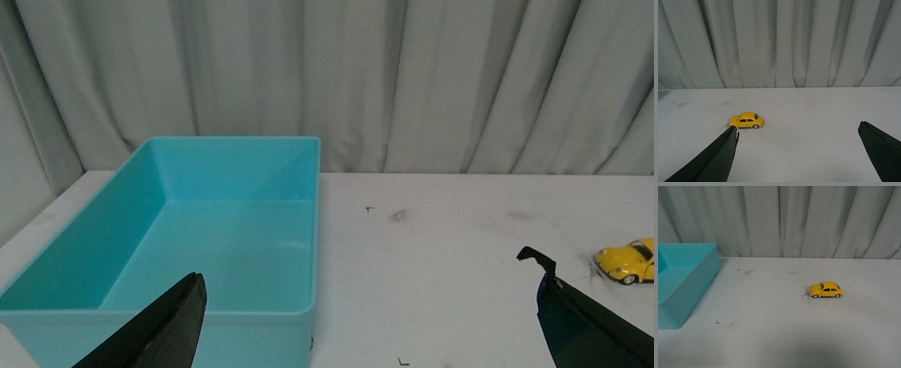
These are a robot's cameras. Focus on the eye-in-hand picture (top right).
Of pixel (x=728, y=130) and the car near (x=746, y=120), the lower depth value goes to pixel (x=728, y=130).
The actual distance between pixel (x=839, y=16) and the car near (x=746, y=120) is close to 43.8 cm.
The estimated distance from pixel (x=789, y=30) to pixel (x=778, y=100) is 26.0 cm.
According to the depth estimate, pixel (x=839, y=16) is 48.9 cm from the camera.
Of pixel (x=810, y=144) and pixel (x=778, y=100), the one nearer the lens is pixel (x=810, y=144).
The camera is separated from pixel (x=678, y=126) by 47.2 cm.
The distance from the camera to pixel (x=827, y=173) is 33.2 cm.
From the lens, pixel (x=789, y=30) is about 48.2 cm away.
